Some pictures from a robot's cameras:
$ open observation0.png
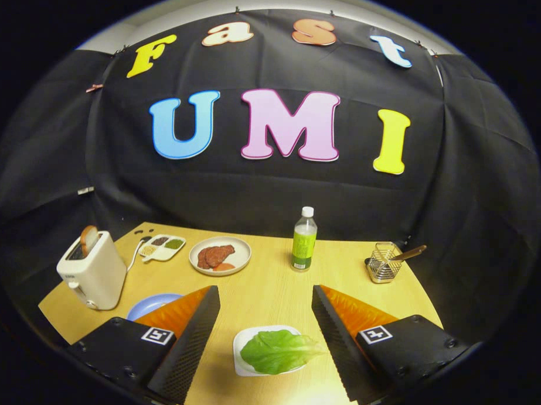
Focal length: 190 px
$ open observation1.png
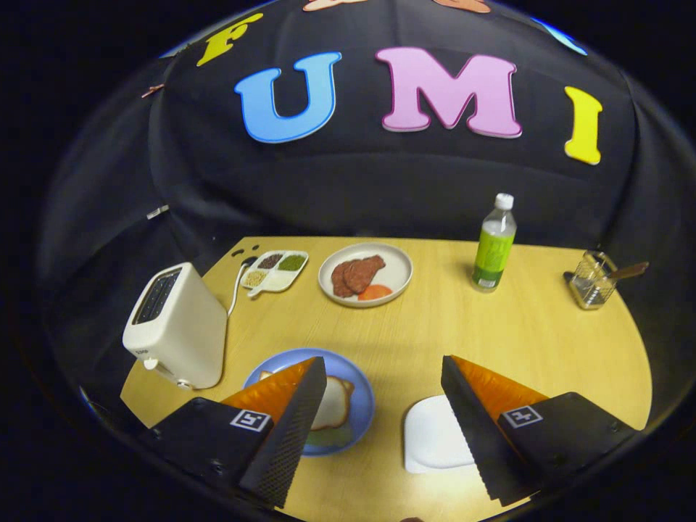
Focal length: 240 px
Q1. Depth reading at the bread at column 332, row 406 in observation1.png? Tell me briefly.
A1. Somewhere near 10.2 inches.

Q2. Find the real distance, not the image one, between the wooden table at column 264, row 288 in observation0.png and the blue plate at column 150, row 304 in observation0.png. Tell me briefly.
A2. About 11.9 inches apart.

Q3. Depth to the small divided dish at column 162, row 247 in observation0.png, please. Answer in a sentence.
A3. It's roughly 23.7 inches from the lens.

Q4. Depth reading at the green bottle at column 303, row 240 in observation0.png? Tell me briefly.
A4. Maybe 19.4 inches.

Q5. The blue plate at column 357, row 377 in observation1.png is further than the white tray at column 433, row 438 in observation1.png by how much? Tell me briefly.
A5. 4.1 inches, approximately.

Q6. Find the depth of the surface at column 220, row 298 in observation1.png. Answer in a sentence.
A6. It's about 21.5 inches away.

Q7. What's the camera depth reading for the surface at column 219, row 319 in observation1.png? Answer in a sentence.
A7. The surface at column 219, row 319 in observation1.png sits about 16.6 inches away.

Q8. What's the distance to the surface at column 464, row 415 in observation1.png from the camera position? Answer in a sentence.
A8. I'd estimate 3.3 inches.

